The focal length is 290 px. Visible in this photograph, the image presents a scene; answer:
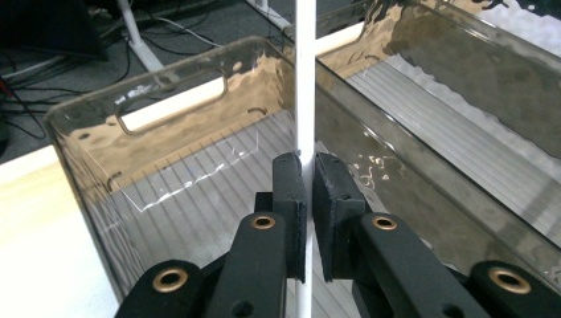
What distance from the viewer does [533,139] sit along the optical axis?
27.2 cm

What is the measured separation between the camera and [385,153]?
176 mm

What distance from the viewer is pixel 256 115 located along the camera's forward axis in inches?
10.81

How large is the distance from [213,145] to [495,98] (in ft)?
0.904

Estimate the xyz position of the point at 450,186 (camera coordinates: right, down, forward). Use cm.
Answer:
(9.6, 1.5, 16.1)

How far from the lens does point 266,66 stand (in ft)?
0.795

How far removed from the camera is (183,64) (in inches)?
8.00

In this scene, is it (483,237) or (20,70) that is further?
(20,70)

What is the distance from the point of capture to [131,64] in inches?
55.49

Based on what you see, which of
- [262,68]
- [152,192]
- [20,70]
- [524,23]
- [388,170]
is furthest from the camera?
[20,70]

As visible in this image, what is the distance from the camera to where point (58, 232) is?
20.5 cm

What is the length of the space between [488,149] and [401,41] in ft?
0.520

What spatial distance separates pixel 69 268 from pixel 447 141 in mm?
330

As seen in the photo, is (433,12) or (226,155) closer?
(226,155)

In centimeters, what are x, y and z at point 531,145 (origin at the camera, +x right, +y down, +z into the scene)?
(24.2, -1.4, 27.5)

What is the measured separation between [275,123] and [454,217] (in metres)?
0.165

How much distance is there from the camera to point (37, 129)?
1179 millimetres
